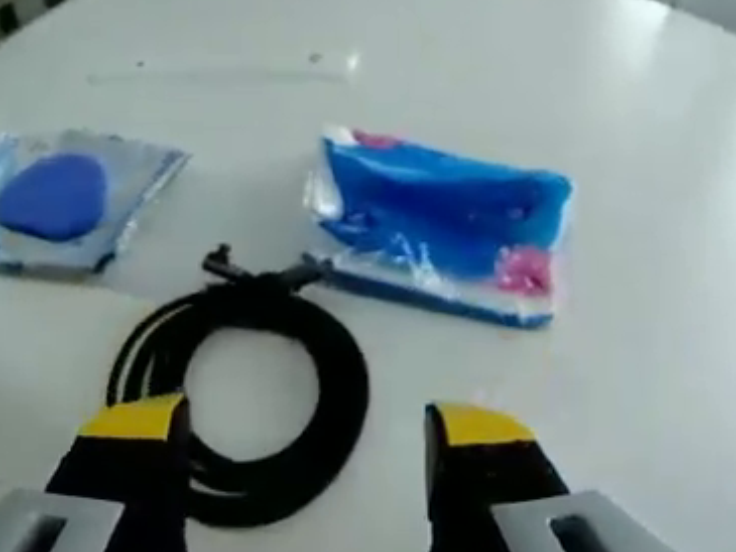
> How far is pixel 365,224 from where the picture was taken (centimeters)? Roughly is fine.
The depth is 22 centimeters.
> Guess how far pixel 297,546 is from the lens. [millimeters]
Roughly 140 millimeters.
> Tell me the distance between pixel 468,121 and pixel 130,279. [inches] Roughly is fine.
That's roughly 10 inches.
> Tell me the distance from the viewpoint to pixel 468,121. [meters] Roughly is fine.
0.31 meters.
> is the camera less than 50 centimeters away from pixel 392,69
Yes.
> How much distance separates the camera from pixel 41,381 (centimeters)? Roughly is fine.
17 centimeters or so.
